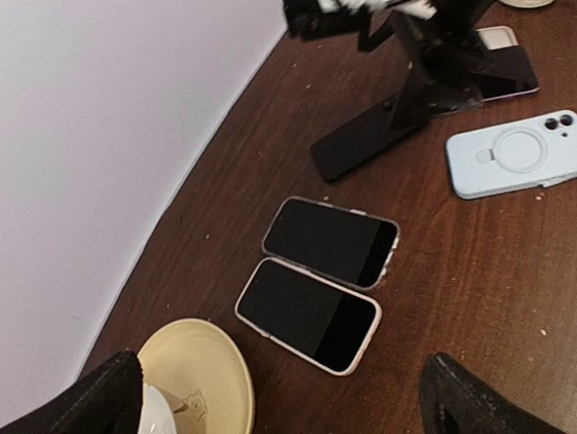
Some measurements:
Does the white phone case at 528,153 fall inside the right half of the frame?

yes

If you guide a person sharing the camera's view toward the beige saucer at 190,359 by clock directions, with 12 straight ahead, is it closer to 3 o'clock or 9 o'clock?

9 o'clock

